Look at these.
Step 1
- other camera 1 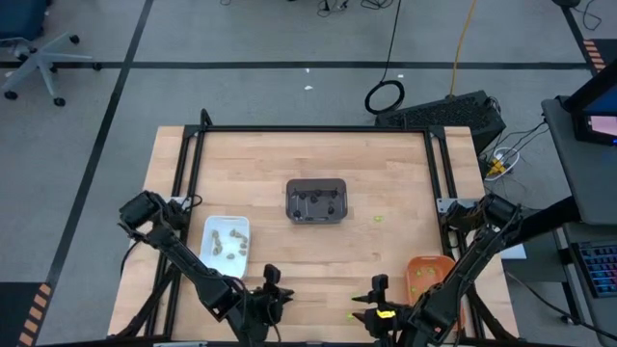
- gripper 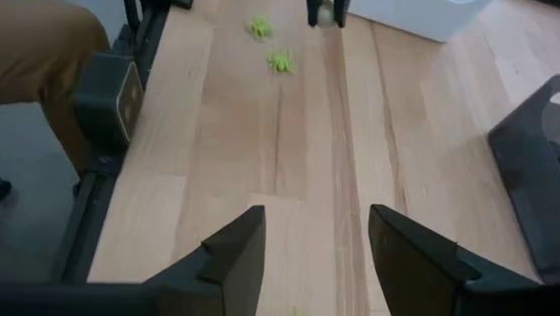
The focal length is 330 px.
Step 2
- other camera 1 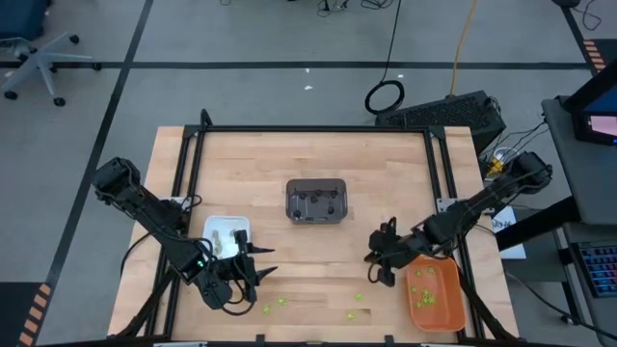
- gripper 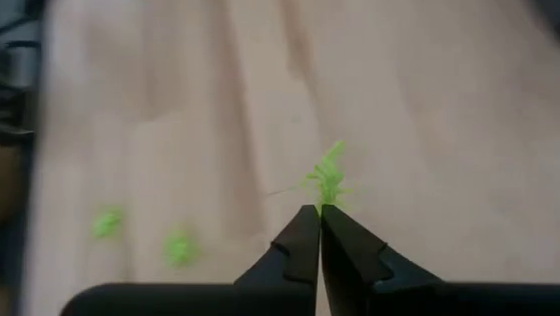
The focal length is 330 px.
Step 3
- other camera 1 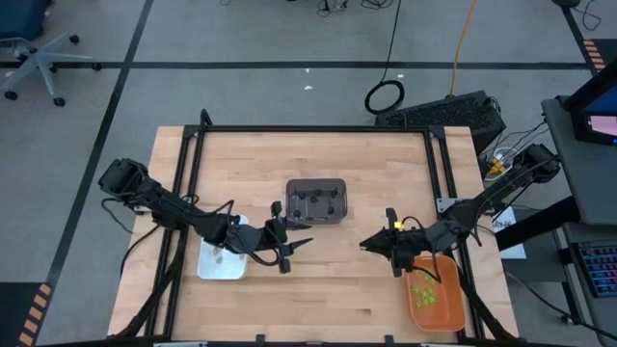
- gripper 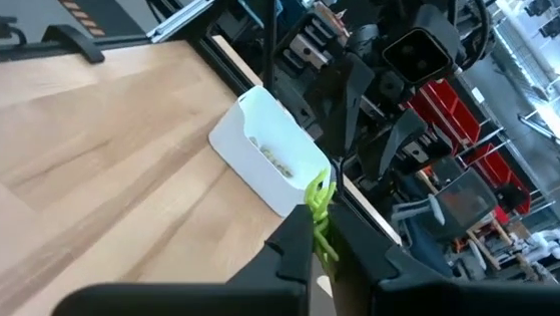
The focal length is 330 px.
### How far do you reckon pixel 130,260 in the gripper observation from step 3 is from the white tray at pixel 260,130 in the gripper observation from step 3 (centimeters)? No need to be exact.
35

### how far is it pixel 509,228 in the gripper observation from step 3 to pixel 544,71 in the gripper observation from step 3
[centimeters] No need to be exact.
197

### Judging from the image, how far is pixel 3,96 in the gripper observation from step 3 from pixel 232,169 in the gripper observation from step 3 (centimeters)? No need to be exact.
28

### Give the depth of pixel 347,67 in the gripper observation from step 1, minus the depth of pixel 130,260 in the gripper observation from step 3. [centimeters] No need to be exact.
6

